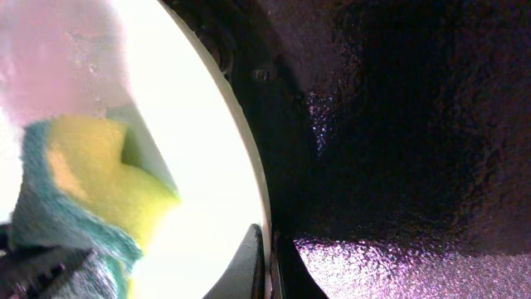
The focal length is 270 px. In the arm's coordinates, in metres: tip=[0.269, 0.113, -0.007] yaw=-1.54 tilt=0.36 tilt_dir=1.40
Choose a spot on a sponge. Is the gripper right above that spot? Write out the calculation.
Sponge: at (93, 203)
Spot straight below the gripper: (272, 229)
Gap right in the picture ≈ -0.063 m
Gap up in the picture ≈ 0.011 m
Picture right, in the arm's axes = (cos(yaw), sin(yaw)) = (cos(-1.54), sin(-1.54)) = (0.031, -1.000)
Picture up, in the arm's axes = (-sin(yaw), cos(yaw)) = (1.000, 0.031)
Move = gap right × picture right + gap up × picture up = -0.063 × (0.031, -1.000) + 0.011 × (1.000, 0.031) = (0.009, 0.063) m
Target = tip + move = (0.269, 0.113) + (0.009, 0.063) = (0.278, 0.176) m
Distance to move = √(0.009² + 0.063²) = 0.064 m
Lined up (within 0.02 m)? 0.064 ≥ 0.02, so no
